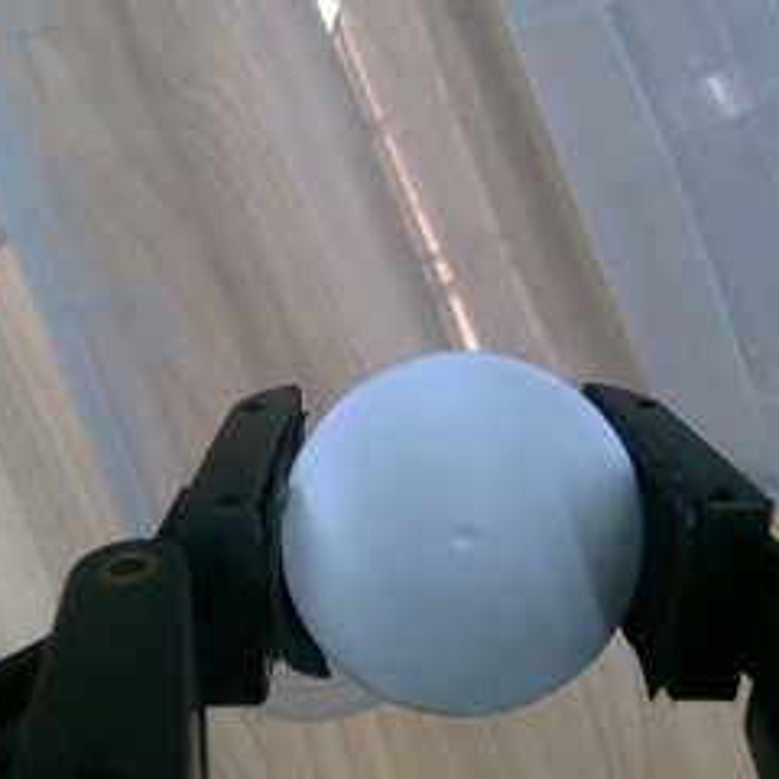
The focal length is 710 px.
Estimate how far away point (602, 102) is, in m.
0.28
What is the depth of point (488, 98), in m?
0.27
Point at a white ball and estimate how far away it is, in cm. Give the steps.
Pixel: (462, 520)
Opposite edges: (284, 533), (641, 533)
Size in pixels = 641 - 284 = 357 px
Physical size ≈ 4.1 cm
Distance = focal length × physical size / size in pixels = 710 × 4.1 / 357 = 8.2 cm
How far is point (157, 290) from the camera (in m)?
0.24
